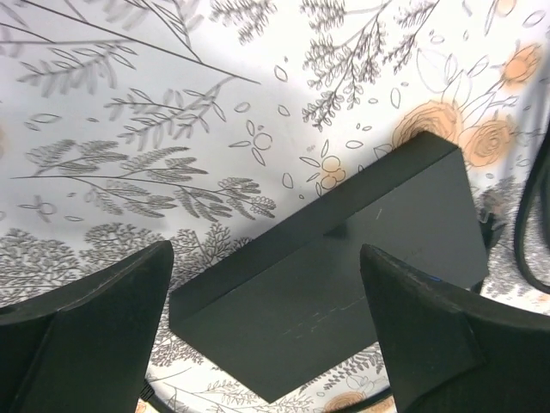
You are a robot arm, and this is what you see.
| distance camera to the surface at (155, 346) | 0.20 meters. |
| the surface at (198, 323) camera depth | 0.16 meters. |
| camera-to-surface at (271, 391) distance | 0.21 meters. |
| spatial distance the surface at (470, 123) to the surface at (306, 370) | 0.17 meters. |
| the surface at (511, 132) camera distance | 0.18 meters. |
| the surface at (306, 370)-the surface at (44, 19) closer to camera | The surface at (44, 19). |
